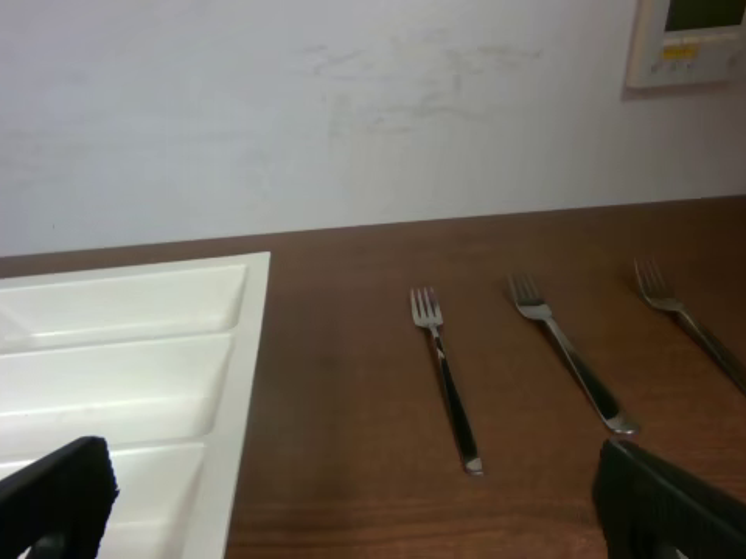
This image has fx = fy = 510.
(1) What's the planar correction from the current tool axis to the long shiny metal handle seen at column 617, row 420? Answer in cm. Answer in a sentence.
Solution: Move the gripper 17.2 cm to the right and 14.6 cm down.
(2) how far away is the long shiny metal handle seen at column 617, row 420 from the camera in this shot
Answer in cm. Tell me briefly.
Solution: It's roughly 32.2 cm from the lens.
